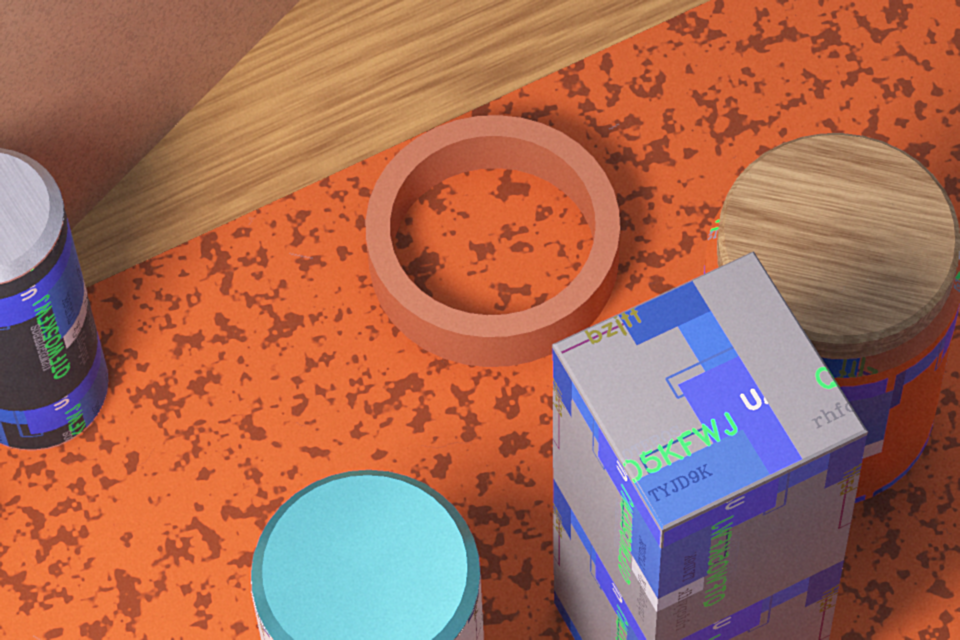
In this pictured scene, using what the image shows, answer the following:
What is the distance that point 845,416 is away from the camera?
0.997 metres

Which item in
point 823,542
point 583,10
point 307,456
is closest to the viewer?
point 823,542

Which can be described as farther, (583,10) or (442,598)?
(583,10)

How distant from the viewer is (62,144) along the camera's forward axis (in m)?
1.216

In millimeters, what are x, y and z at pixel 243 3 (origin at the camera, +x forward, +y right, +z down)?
(1270, -90, -120)

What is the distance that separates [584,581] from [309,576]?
101mm

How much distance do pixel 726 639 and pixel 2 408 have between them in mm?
278

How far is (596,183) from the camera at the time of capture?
124.0 cm

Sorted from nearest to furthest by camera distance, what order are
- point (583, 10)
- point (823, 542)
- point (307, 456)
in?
point (823, 542), point (307, 456), point (583, 10)

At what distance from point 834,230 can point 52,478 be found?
0.305 meters

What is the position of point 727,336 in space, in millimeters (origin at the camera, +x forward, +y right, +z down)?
(1010, 75, 5)

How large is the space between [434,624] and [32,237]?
187mm

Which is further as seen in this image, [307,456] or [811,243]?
[307,456]

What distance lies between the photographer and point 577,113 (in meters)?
1.283

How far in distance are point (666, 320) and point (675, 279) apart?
0.774 feet

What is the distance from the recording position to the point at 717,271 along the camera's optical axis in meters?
1.021

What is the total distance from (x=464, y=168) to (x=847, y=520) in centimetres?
27.8

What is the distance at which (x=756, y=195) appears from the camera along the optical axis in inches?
43.92

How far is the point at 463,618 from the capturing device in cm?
107.0

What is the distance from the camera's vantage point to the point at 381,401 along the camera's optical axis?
4.025 ft

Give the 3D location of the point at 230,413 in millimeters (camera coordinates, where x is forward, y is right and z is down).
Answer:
(1226, -91, 34)

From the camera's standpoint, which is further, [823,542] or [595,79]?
[595,79]

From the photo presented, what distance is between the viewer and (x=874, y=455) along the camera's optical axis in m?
1.166
